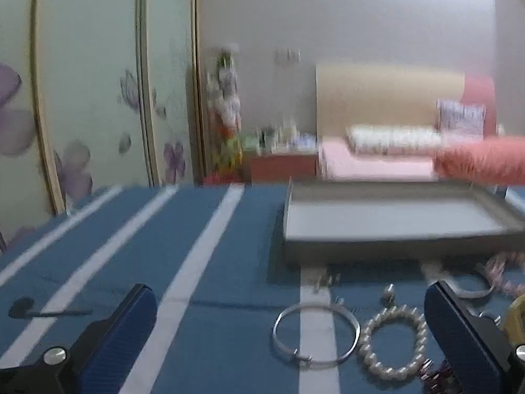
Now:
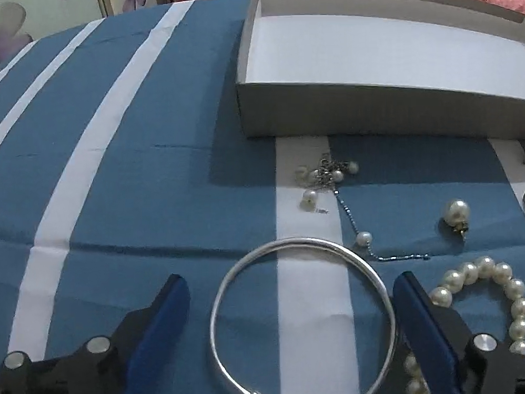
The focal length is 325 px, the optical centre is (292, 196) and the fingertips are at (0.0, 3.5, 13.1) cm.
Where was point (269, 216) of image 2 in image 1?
[296, 295]
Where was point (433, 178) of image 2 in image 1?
[384, 280]
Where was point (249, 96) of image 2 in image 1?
[289, 245]
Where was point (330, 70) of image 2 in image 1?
[336, 230]
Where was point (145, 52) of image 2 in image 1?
[220, 216]
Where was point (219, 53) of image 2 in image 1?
[267, 221]
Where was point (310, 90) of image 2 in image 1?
[322, 244]
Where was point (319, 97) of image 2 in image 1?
[326, 247]
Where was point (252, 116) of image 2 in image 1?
[290, 255]
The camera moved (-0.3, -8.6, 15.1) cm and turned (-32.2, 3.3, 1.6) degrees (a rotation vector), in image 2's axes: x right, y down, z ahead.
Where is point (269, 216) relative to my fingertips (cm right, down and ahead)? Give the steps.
In image 1: (296, 295)
Lens distortion: small
Corrected for the turn = (296, 295) rotated by (32.2, -3.3, -1.6) degrees = (277, 107)
Disparity in y = 107 - 216 = -109 px
Pixels from centre = 107 - 196 = -89 px
Depth = (focal length · move down - pixels from centre · move ahead) / disparity = (325 · (-8.6) - (-89) · 15.1) / (-109) = (-2795 - (-1343.9)) / (-109) = -1451.1 / (-109) = 13.3 cm
Right of the camera = (x - centre x) · depth / focal length = (269 - 292) · 13.3 / 325 = -0.9 cm
Down from the camera = (y - centre y) · depth / focal length = (216 - 196) · 13.3 / 325 = 0.8 cm
From the fingertips = (right, down, depth) - fingertips = (-0.9, 0.8, 13.3) - (0.0, 3.5, 13.1) = (-0.9, -2.7, 0.2) cm
Is that point where the fingertips would close? no
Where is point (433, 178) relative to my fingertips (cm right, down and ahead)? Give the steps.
In image 1: (384, 280)
Lens distortion: too large to triangulate
Depth ≈ 15.5 cm
Right of the camera ≈ 7.2 cm
Down from the camera ≈ -0.9 cm
From the fingertips = (right, down, depth) - fingertips = (7.2, -0.9, 15.5) - (0.0, 3.5, 13.1) = (7.2, -4.4, 2.4) cm
Is that point where the fingertips would close? no
